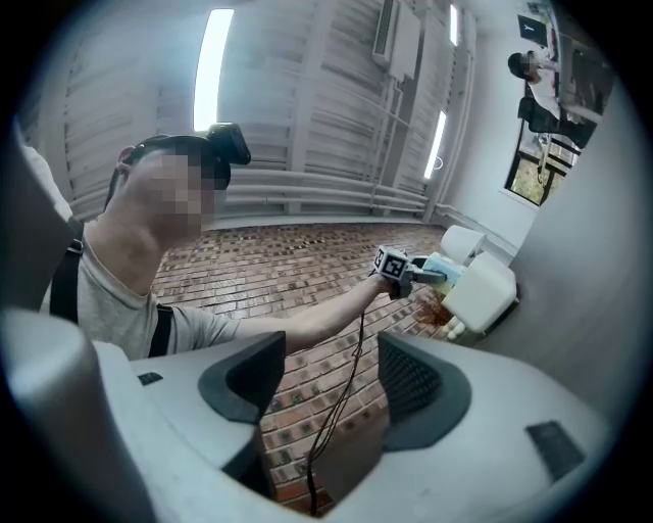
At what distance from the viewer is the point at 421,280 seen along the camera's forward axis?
376 millimetres

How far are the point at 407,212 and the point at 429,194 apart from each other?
0.612 m

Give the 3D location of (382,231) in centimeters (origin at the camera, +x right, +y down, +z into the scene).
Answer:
(68.5, -35.7, 185.5)

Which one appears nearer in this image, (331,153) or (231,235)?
(231,235)

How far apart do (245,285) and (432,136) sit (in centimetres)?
351.8

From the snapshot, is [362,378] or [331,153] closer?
[362,378]

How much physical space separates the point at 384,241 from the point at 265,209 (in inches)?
56.99

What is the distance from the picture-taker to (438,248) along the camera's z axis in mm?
1795

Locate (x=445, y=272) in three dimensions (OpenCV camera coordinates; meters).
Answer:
(0.319, 0.033, 0.357)

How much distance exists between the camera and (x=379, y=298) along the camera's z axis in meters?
0.857

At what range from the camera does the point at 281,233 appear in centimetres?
130.6

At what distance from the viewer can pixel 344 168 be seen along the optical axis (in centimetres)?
197.1

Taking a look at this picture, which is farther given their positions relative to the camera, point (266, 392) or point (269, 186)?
point (269, 186)

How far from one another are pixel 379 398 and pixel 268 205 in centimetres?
203.3

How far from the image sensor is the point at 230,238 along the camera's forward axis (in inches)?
43.18

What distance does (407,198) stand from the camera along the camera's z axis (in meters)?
2.434

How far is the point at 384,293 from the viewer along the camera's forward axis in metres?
0.900
